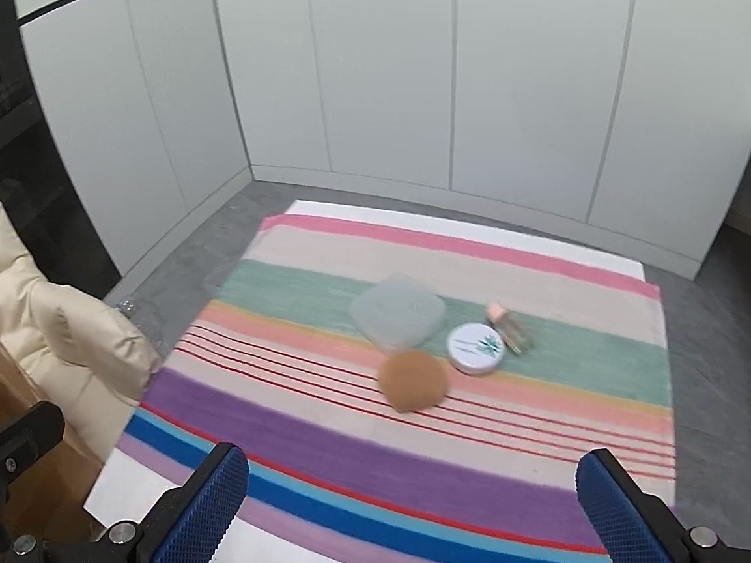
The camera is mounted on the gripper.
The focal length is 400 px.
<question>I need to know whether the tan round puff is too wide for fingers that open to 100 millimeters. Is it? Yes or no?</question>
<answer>no</answer>
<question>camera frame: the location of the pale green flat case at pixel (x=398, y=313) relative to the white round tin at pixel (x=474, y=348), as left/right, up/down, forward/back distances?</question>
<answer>left 75 millimeters / up 36 millimeters / forward 19 millimeters</answer>
